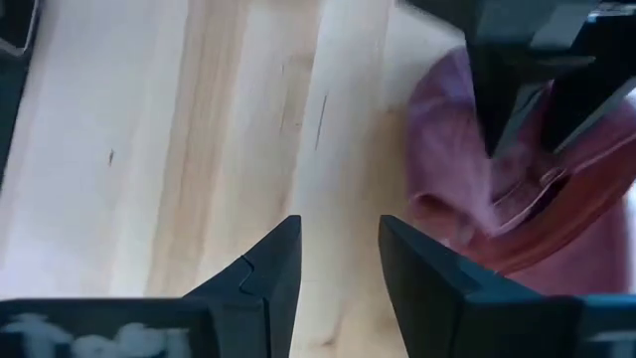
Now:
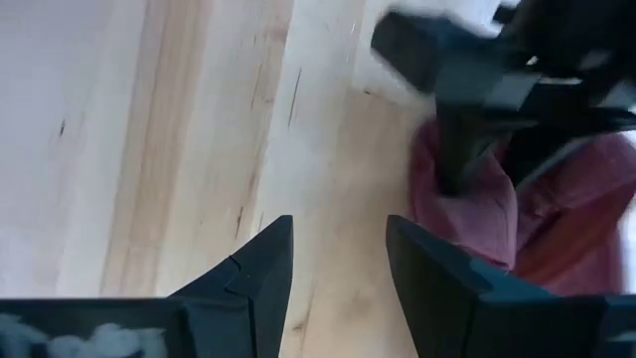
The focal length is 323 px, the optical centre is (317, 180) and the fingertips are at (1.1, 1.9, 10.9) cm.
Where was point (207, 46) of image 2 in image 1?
[238, 77]
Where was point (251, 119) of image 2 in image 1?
[281, 143]
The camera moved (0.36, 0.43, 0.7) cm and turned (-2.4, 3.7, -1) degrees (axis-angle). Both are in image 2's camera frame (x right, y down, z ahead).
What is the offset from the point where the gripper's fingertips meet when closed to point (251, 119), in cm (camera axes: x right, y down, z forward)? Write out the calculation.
In image 1: (281, 143)
Lens distortion: small
Without the rotation = (281, 143) rotated by (2.4, -3.7, 1) degrees = (260, 128)
Parallax in x = 260 - 251 = 9 px, too small to triangulate
Depth by eye ≈ 18.5 cm
Right of the camera = (x - centre x) × depth / focal length = (251 - 317) × 18.5 / 323 = -3.8 cm
Down from the camera = (y - centre y) × depth / focal length = (119 - 180) × 18.5 / 323 = -3.5 cm
Offset = (right, down, depth) - fingertips = (-3.8, -3.5, 18.5) - (1.1, 1.9, 10.9) = (-4.9, -5.4, 7.6) cm
Between the fingers? no
